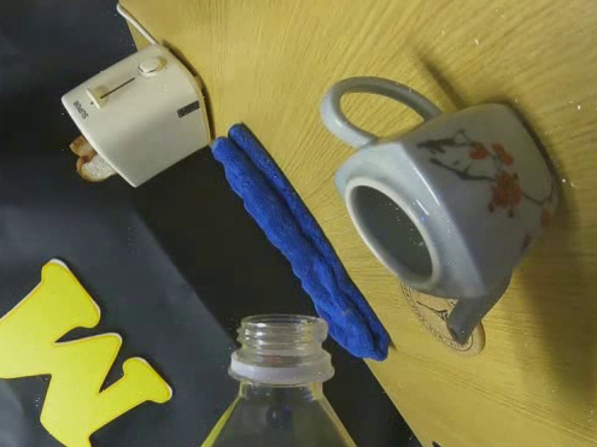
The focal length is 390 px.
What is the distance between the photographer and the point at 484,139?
107mm

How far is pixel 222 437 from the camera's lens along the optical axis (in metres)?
0.10

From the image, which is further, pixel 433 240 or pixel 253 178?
pixel 253 178

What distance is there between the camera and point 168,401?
573 millimetres

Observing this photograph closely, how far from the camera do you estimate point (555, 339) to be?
0.16 meters

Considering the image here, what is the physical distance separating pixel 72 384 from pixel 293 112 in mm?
626

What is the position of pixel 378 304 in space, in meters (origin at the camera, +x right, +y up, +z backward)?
(0.081, -0.089, -0.372)

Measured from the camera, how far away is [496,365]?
226 mm

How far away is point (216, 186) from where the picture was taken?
25.16 inches

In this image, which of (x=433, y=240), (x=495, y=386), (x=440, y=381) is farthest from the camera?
(x=440, y=381)

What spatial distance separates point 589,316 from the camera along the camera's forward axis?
0.13m

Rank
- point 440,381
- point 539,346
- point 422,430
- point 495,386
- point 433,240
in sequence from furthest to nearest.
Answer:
1. point 422,430
2. point 440,381
3. point 495,386
4. point 539,346
5. point 433,240

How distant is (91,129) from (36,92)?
1.173 ft

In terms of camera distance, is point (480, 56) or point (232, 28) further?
point (232, 28)

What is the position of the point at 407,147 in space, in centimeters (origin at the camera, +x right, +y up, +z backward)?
(2.9, 2.4, -10.0)

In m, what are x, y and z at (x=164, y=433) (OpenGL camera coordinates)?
(-0.243, -0.421, -0.566)

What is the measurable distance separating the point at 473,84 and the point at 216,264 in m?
0.54

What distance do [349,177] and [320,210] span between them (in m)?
0.23

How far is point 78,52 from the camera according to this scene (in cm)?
57.9

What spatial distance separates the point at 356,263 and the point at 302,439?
275 mm

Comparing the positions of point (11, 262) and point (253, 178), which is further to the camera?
point (11, 262)

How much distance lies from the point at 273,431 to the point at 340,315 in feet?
1.04

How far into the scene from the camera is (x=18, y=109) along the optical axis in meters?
0.56
